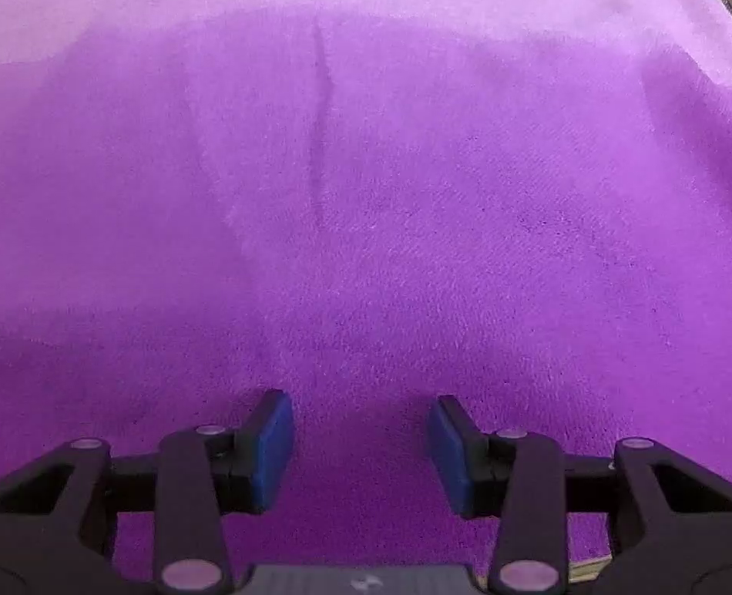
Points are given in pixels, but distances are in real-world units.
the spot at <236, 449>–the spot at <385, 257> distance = 3.7 inches.
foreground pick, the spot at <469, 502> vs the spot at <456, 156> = The spot at <469, 502>.
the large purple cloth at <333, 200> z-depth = 7.6 inches.
